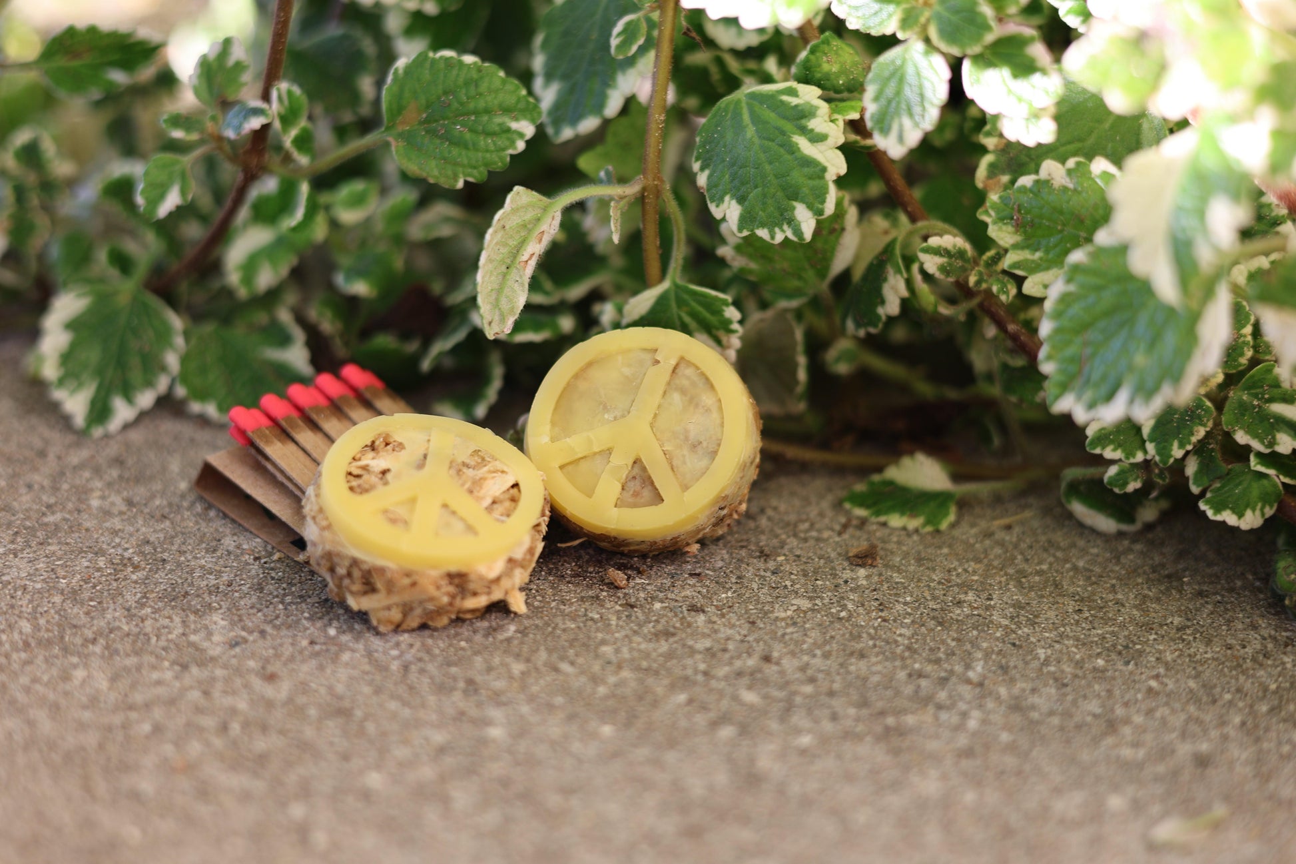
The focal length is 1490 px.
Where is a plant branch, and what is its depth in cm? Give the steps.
Position in the image: (920, 216)
Opposite edges: (798, 31), (1031, 361)
Size in the image = √((1031 - 798)² + (361 - 31)²) = 404 px
Physical size ≈ 7.9 cm
Depth = focal length × physical size / size in the image = 1490 × 7.9 / 404 = 29.1 cm
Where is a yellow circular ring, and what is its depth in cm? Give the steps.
Position in the image: (666, 509)
Opposite edges: (545, 480), (744, 390)
Size in the image = √((744 - 545)² + (480 - 390)²) = 218 px
Physical size ≈ 4.0 cm
Depth = focal length × physical size / size in the image = 1490 × 4.0 / 218 = 27.3 cm
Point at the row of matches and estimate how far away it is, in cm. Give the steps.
Position in the image: (310, 420)
Opposite edges: (245, 446), (386, 387)
Size in the image = √((386 - 245)² + (446 - 387)²) = 153 px
Physical size ≈ 3.0 cm
Depth = focal length × physical size / size in the image = 1490 × 3.0 / 153 = 29.2 cm
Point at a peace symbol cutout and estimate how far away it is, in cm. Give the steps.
Position in the image: (638, 431)
Opposite edges: (539, 467), (744, 392)
Size in the image = √((744 - 539)² + (467 - 392)²) = 218 px
Physical size ≈ 4.1 cm
Depth = focal length × physical size / size in the image = 1490 × 4.1 / 218 = 28.0 cm
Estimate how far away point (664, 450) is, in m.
0.276
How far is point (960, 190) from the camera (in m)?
0.327
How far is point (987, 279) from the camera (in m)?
0.286
